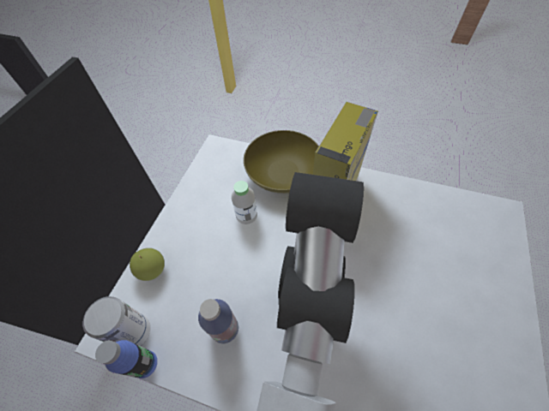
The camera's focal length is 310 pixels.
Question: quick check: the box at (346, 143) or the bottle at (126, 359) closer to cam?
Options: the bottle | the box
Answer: the bottle

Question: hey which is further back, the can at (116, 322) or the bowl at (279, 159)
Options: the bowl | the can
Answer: the bowl

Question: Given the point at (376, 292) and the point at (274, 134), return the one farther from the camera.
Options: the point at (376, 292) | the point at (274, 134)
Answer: the point at (274, 134)

